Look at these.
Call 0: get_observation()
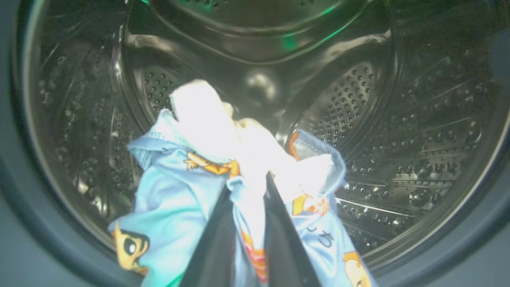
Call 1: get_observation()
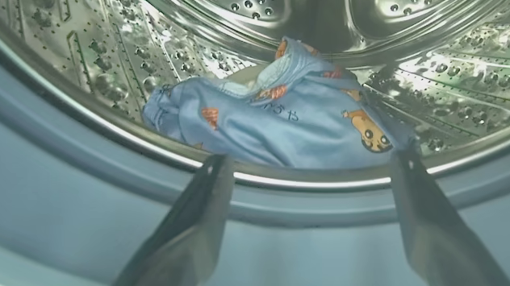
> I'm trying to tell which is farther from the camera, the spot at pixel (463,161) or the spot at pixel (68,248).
The spot at pixel (463,161), it's more distant.
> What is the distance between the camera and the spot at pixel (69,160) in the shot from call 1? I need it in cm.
It's about 18.9 centimetres away.
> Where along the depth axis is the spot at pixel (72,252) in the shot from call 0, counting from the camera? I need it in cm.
Looks like 13.8 centimetres.
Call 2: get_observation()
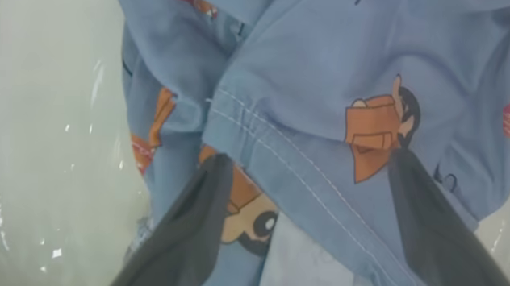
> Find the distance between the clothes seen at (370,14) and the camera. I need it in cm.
Roughly 9.5 centimetres.
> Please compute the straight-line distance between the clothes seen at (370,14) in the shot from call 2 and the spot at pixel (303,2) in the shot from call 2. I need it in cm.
I get 1.8 centimetres.
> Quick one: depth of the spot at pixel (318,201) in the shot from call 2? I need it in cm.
Maybe 10.3 centimetres.
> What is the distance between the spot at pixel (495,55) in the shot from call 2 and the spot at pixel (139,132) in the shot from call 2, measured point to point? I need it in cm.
About 10.7 centimetres, straight-line.
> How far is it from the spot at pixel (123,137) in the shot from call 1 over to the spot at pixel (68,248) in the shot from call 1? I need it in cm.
roughly 6.0 centimetres
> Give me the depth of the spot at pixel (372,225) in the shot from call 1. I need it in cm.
Roughly 20.5 centimetres.
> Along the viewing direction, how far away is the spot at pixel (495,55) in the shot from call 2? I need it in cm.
10.9 centimetres, roughly.
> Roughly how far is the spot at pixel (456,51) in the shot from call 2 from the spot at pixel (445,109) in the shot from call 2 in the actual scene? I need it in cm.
1.8 centimetres or so.
